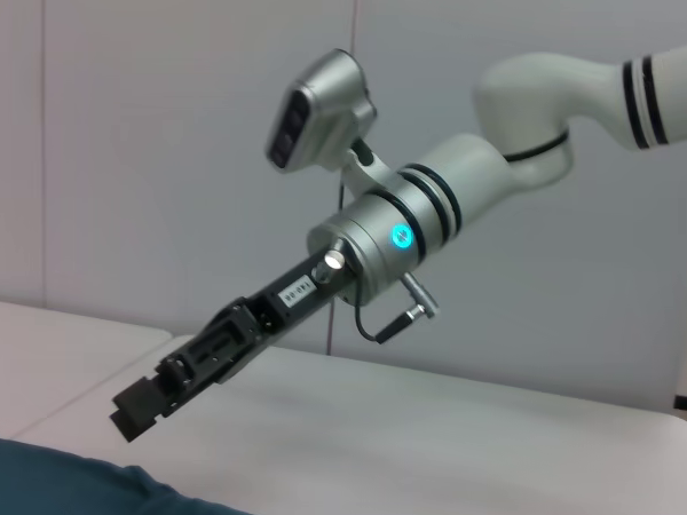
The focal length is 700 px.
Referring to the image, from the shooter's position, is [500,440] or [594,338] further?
[594,338]

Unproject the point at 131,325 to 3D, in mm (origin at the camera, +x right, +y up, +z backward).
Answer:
(-270, -87, -885)

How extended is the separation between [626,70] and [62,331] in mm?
680

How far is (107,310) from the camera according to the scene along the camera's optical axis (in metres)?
0.905

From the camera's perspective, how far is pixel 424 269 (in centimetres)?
80.7

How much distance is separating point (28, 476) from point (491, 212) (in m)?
0.523

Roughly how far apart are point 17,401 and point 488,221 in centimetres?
51.3

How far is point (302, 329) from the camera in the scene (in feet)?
2.796

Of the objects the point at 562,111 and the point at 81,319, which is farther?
the point at 81,319

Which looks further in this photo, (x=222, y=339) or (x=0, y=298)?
(x=0, y=298)

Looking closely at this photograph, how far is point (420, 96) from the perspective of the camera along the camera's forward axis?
77.0 centimetres

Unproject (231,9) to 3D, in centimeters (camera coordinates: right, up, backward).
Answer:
(-12.7, 28.2, -79.7)

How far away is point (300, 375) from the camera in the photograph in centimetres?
76.8

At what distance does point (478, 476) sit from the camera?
22.92 inches

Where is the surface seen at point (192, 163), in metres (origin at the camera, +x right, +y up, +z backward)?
(-0.182, 0.114, -0.842)

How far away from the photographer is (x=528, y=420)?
0.706 metres

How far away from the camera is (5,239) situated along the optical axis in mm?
915

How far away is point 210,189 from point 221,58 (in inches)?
6.02

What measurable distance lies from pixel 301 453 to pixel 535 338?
33.2 centimetres

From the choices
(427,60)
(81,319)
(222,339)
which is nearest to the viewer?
(222,339)

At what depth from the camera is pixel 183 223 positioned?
0.859 m

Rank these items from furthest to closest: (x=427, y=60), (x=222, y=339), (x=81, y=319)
(x=81, y=319)
(x=427, y=60)
(x=222, y=339)

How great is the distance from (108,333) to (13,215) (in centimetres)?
21.3
